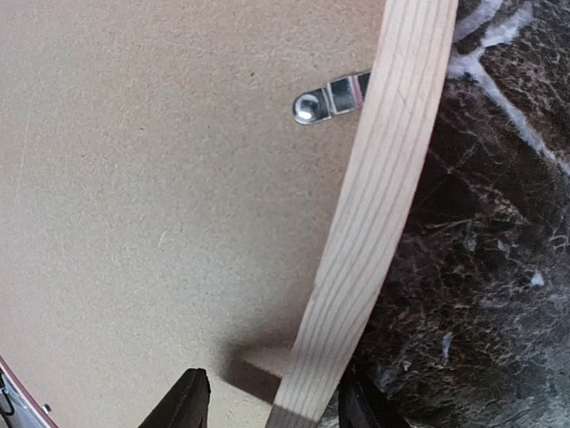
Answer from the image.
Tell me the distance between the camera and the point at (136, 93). It's about 98 millimeters away.
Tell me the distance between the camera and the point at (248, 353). It's about 98 millimeters away.
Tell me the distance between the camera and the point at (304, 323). It's about 79 millimeters away.
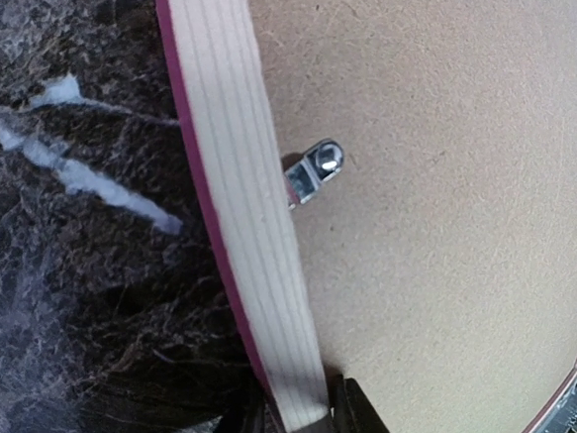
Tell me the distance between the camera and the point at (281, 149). It's about 73 millimeters away.
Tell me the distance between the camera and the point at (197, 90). It's about 61 millimeters away.
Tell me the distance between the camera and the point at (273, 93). It's about 70 millimeters away.
